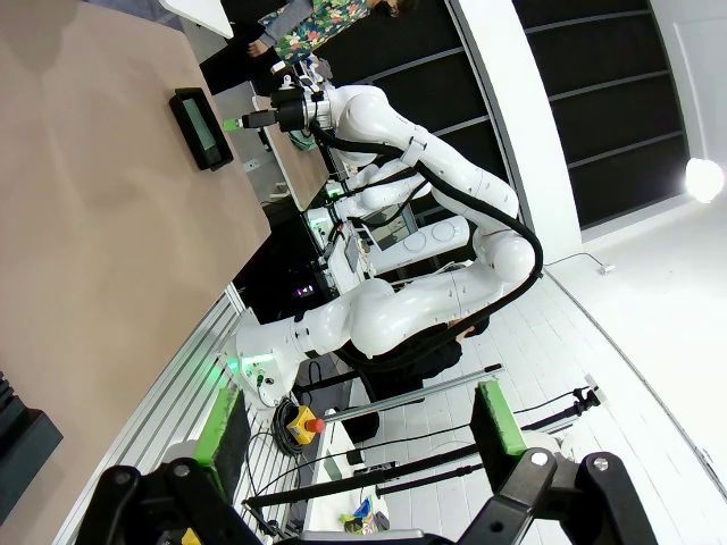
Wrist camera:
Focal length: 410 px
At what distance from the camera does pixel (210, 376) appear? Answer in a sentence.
In this image, the depth of pixel (210, 376) is roughly 0.81 m.
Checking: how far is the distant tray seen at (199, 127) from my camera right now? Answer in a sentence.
The distant tray seen at (199, 127) is at a depth of 0.78 m.
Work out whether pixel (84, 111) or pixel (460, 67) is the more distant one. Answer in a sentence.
Comparing pixel (84, 111) with pixel (460, 67), the object at greater depth is pixel (460, 67).
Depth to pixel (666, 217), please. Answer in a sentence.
The estimated depth of pixel (666, 217) from the camera is 4.31 m.
